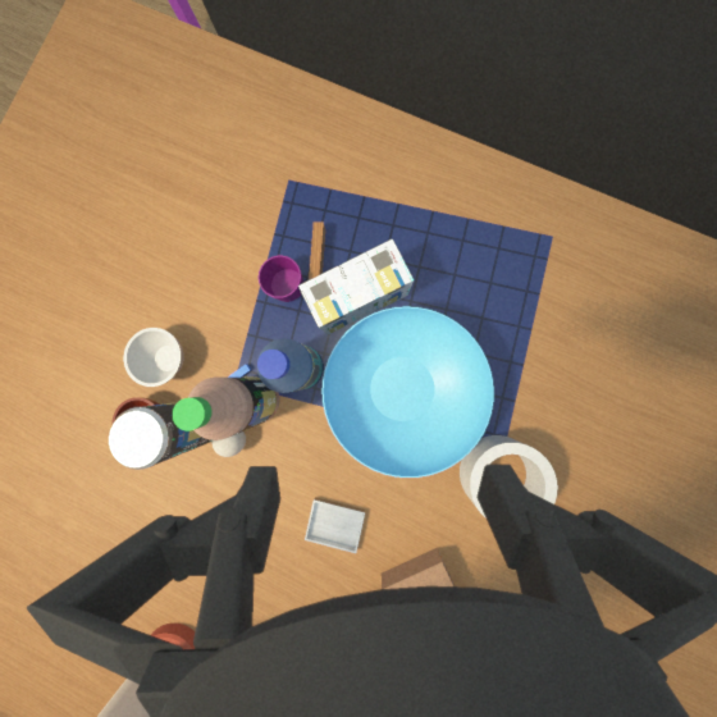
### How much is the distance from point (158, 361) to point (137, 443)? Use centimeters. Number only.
16.5

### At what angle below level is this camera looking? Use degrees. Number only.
86

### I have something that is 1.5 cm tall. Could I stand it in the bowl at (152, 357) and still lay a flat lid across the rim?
yes

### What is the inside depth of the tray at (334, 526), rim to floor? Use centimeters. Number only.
0.8

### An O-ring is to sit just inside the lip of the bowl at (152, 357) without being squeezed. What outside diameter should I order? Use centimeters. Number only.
7.3

